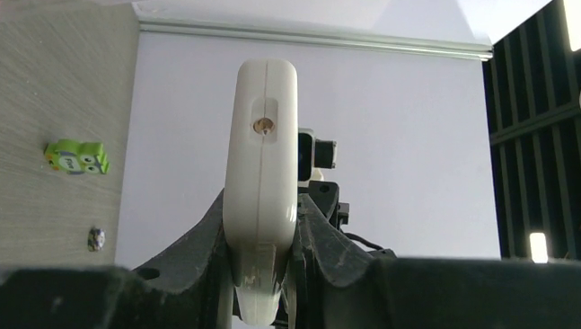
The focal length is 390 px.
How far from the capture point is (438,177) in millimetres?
1008

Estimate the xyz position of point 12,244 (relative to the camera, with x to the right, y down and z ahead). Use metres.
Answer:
(-0.308, 0.088, 0.415)

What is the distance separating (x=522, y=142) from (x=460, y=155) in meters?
1.947

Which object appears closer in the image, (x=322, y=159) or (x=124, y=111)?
(x=322, y=159)

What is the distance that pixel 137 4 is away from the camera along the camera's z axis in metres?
0.869

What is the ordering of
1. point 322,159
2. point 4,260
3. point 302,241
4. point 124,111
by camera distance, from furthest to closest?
1. point 124,111
2. point 4,260
3. point 322,159
4. point 302,241

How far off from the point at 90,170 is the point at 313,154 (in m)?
0.336

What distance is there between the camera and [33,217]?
18.04 inches

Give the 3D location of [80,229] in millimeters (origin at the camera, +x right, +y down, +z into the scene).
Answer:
(-339, 105, 612)

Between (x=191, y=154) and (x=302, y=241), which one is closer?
(x=302, y=241)

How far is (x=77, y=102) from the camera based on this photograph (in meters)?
0.570

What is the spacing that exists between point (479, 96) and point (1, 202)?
1.087 m

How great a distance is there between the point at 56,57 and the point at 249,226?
0.522 m

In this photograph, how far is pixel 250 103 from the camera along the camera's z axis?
0.102m

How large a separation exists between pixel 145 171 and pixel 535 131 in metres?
2.518

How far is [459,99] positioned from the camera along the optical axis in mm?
1056

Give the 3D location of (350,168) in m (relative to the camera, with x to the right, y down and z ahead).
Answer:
(0.148, 0.010, 0.972)

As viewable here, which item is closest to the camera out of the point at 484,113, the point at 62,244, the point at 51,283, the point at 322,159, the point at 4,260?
the point at 51,283

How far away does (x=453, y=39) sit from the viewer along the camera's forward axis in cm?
104.2

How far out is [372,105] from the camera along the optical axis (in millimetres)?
1012

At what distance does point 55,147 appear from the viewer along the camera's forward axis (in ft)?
1.567

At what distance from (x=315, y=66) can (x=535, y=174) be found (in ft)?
7.198

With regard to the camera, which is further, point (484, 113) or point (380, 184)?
point (484, 113)
